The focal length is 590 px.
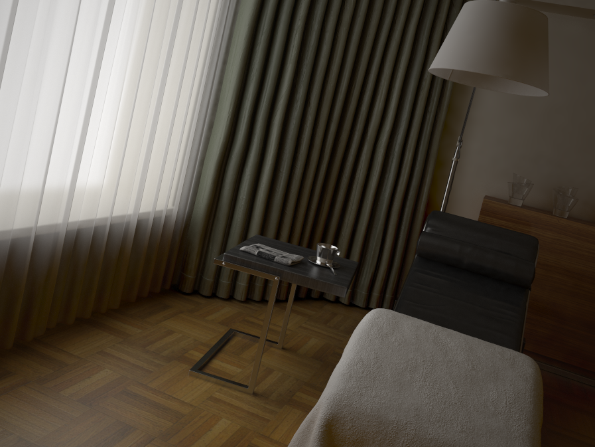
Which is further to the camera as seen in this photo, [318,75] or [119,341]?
[318,75]

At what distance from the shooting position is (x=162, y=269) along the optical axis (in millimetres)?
3172

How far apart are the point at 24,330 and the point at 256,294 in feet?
4.62

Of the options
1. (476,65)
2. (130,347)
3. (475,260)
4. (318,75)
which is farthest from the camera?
(318,75)

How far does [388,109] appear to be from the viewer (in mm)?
3636

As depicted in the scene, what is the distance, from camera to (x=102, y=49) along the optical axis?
2.25m

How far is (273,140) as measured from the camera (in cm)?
330

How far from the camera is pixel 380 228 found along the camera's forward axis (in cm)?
378

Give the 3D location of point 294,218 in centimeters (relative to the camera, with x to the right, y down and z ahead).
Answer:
(-2, -3, 355)

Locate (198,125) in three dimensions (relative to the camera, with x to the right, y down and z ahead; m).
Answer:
(-0.53, -0.53, 3.14)

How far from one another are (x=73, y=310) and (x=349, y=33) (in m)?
2.12

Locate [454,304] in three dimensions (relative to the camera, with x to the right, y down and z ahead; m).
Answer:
(0.74, 0.38, 2.78)

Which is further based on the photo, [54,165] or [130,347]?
[130,347]

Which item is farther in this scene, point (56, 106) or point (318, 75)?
point (318, 75)

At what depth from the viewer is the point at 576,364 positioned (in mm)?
3462

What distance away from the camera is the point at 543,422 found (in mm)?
2811

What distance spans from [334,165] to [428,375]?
1.93 metres

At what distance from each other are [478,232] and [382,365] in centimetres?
139

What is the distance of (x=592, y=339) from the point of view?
135 inches

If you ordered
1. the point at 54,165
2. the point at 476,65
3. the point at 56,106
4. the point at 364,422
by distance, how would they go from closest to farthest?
1. the point at 364,422
2. the point at 476,65
3. the point at 56,106
4. the point at 54,165

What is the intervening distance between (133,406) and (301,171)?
1.69 metres

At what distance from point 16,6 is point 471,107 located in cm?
296

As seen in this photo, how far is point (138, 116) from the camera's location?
2621mm
